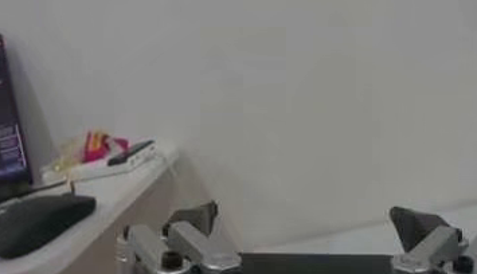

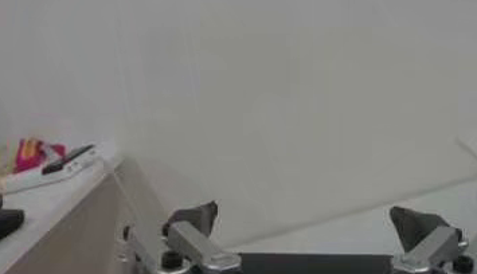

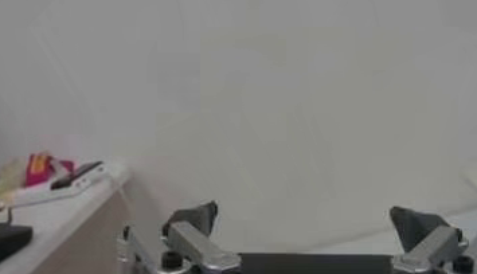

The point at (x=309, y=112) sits 0.641 m from the camera.
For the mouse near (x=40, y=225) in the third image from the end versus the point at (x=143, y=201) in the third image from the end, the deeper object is the point at (x=143, y=201) in the third image from the end.
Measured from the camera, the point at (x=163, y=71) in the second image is 0.655 m away.
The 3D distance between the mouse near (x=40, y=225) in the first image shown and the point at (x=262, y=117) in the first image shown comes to 0.336 m.
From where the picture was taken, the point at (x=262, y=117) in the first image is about 0.684 m away.
